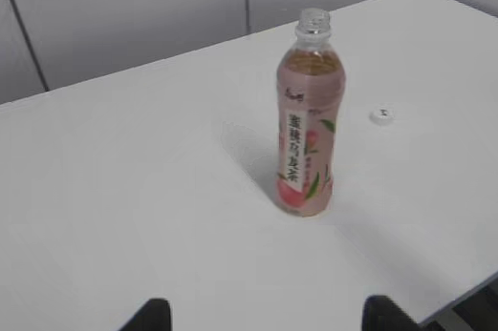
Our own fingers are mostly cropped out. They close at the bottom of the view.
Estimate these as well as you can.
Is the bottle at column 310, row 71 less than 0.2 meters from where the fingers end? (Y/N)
N
